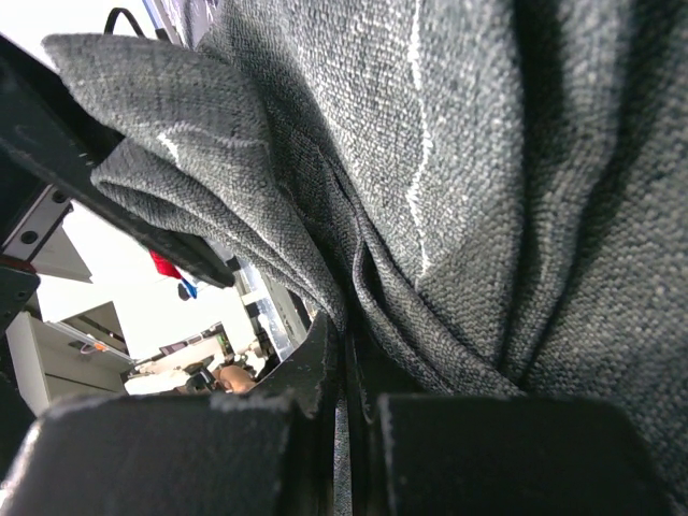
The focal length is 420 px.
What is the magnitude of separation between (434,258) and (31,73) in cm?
12.4

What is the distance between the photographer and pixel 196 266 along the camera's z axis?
0.423ft

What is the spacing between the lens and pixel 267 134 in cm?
11.2

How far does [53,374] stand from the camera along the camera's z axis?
10.417ft

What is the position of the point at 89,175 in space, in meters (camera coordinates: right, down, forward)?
(-0.071, -0.024, 0.114)

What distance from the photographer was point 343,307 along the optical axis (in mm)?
118

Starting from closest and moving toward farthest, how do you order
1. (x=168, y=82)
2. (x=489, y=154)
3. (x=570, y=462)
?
(x=570, y=462) < (x=489, y=154) < (x=168, y=82)

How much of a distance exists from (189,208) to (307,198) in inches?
1.31

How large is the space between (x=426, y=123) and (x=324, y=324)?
0.07m

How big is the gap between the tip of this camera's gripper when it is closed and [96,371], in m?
4.08

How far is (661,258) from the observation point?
0.152ft

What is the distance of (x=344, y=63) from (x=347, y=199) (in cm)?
4.6

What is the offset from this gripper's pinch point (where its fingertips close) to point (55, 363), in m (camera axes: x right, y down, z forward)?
(-2.264, 0.763, 3.068)

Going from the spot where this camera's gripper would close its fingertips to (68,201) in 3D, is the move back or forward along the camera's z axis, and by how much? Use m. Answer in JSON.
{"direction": "forward", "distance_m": 0.019}

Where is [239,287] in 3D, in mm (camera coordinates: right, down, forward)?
(-260, 59, 1003)

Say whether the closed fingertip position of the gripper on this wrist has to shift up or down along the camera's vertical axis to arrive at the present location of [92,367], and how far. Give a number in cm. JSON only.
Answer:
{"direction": "down", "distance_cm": 85.7}

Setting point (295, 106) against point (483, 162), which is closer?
point (483, 162)

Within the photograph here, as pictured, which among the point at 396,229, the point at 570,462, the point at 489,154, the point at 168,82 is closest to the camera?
the point at 570,462

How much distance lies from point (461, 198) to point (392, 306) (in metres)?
0.04

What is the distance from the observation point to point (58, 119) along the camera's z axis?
112 mm

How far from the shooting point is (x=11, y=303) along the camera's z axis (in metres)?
0.17

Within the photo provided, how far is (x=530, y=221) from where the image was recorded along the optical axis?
0.06m

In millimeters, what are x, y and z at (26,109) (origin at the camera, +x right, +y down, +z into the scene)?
(-83, -39, 107)

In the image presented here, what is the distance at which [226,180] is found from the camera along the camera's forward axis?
0.11 m

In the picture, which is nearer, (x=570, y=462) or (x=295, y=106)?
(x=570, y=462)
